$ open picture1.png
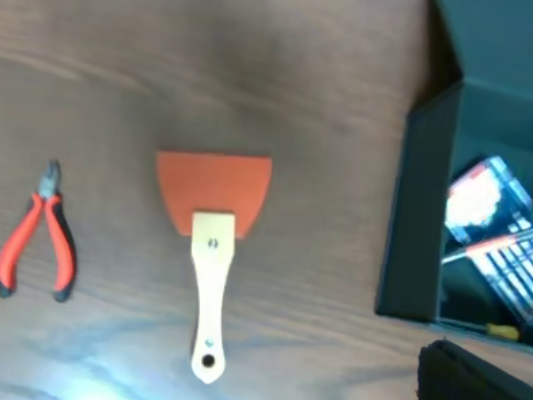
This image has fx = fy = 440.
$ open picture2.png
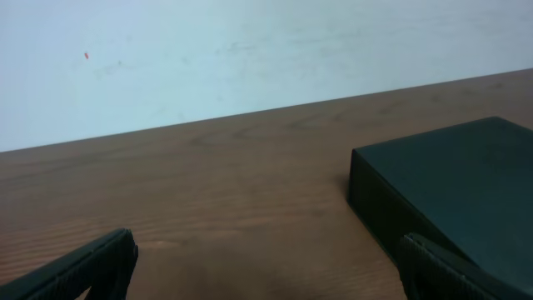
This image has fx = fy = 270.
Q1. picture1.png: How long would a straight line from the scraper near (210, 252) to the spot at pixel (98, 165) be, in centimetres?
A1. 11.7 cm

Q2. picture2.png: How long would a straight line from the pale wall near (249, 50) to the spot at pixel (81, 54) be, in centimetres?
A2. 31.7 cm

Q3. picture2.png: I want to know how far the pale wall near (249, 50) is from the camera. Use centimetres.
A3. 55.0 cm

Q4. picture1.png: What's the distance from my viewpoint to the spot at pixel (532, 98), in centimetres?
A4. 35.6 cm

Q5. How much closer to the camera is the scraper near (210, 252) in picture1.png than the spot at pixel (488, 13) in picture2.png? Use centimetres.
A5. 28.1 cm

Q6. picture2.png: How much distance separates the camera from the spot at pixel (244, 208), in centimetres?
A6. 35.4 cm

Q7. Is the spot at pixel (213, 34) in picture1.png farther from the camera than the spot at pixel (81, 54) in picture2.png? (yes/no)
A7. No

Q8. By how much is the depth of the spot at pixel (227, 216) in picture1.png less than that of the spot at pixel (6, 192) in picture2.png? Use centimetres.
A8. 8.2 cm

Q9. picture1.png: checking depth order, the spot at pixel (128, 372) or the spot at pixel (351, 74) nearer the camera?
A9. The spot at pixel (128, 372)

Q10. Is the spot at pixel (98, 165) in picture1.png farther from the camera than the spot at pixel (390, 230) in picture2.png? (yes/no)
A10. Yes

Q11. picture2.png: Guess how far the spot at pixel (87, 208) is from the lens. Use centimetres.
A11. 38.1 cm

